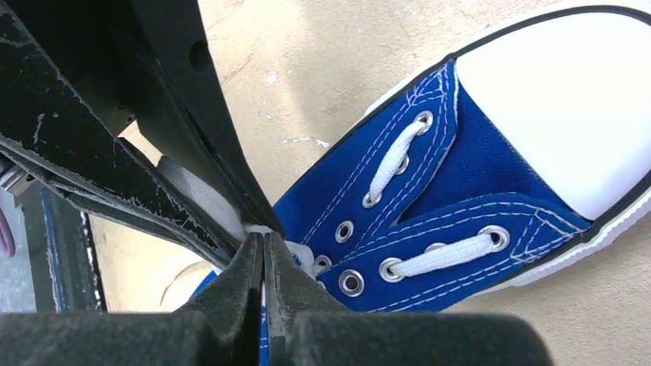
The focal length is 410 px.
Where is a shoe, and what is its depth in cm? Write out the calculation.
Location: (490, 175)
Endpoints: (445, 56), (541, 276)
Size in pixels = √((541 − 445)² + (276 − 56)²) = 240 px
True size ≈ 8.5 cm
Depth = focal length × true size / size in pixels = 410 × 8.5 / 240 = 14.5 cm
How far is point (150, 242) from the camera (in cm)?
31.4
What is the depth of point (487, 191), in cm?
13.3
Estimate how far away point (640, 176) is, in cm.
11.5
